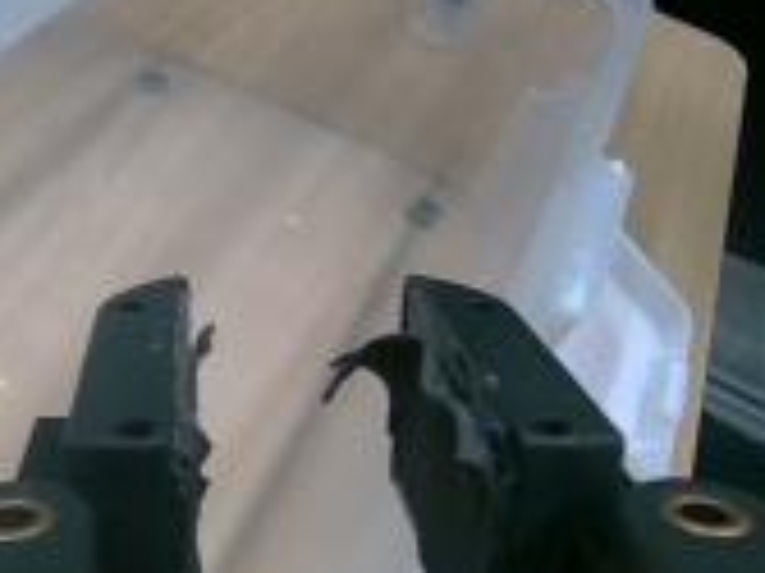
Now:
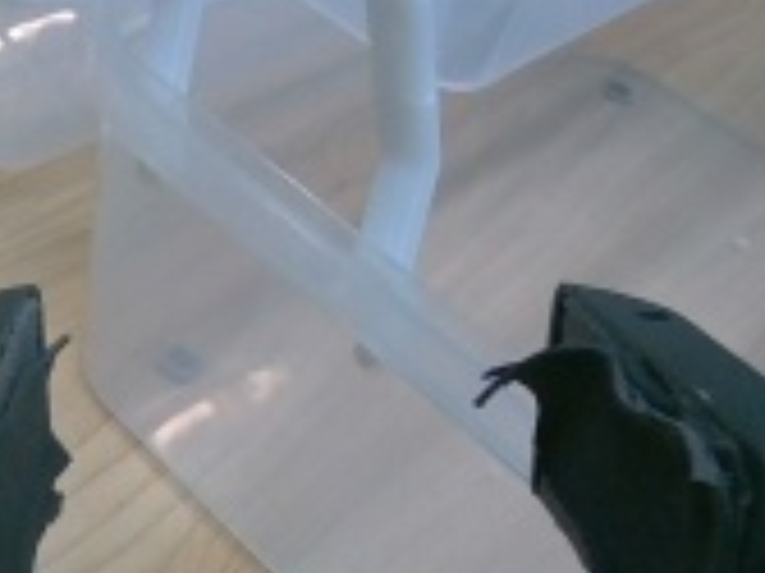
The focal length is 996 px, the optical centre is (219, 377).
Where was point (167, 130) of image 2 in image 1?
out of view
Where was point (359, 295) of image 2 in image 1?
out of view
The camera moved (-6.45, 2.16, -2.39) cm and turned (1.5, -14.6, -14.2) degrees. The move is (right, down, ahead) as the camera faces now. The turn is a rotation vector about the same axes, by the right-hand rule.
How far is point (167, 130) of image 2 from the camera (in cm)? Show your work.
Match in image 1: out of view, so can't triangulate
Depth by eye ≈ 18.5 cm
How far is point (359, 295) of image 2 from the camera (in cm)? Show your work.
Match in image 1: out of view, so can't triangulate
Depth by eye ≈ 16.8 cm
